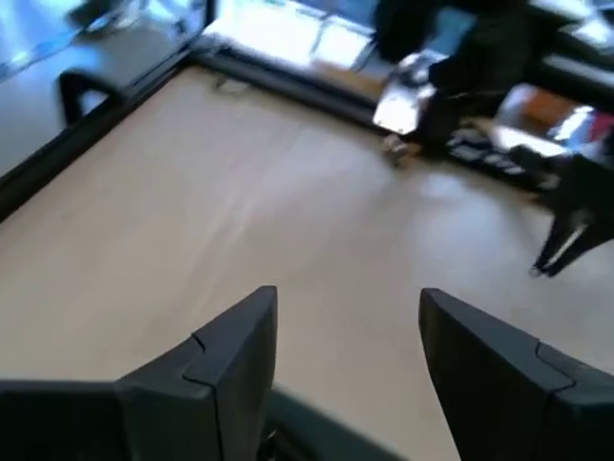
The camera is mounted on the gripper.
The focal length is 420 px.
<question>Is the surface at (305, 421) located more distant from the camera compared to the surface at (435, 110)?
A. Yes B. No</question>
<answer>B.</answer>
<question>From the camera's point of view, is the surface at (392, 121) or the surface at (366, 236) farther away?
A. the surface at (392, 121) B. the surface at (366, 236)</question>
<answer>A.</answer>
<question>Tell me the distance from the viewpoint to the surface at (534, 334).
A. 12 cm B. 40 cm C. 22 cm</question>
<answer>B.</answer>
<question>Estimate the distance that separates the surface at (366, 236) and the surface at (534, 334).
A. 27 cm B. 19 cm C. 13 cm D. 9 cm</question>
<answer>B.</answer>
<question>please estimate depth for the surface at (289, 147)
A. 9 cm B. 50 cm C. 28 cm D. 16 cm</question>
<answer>B.</answer>
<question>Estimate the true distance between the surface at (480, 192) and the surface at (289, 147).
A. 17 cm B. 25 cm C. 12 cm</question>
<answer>B.</answer>
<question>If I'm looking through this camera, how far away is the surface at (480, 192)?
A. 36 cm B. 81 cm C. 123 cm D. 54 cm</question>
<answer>D.</answer>
